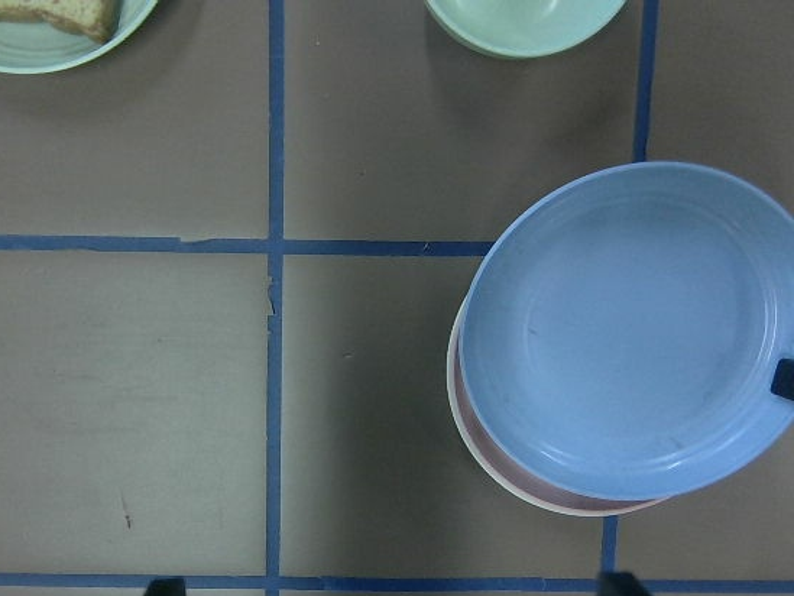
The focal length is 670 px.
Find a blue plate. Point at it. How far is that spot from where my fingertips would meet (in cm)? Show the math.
Where the fingertips would meet: pixel (386, 589), depth: about 16.0 cm
Blue plate: pixel (628, 326), depth: about 40.9 cm
Forward = object depth - fingertip depth = 40.9 - 16.0 = 24.9 cm
Right of the fingertips: about 16.6 cm
Down from the fingertips: about -7.1 cm
Total distance = sqrt(forward^2 + right^2 + down^2) = sqrt(24.9^2 + 16.6^2 + (-7.1)^2) = 30.8 cm
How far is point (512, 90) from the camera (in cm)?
44.6
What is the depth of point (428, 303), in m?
0.465
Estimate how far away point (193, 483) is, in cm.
48.0
